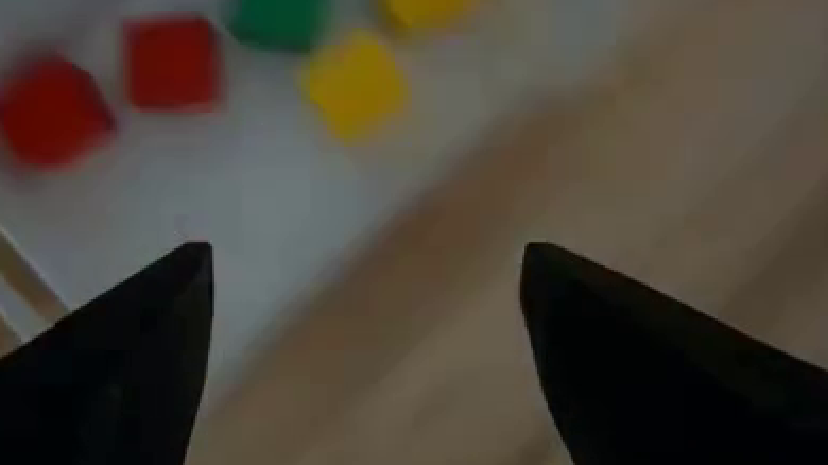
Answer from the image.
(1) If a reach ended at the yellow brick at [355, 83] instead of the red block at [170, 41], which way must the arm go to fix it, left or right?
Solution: Left
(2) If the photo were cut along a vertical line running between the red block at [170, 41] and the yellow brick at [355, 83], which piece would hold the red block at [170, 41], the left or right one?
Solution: Left
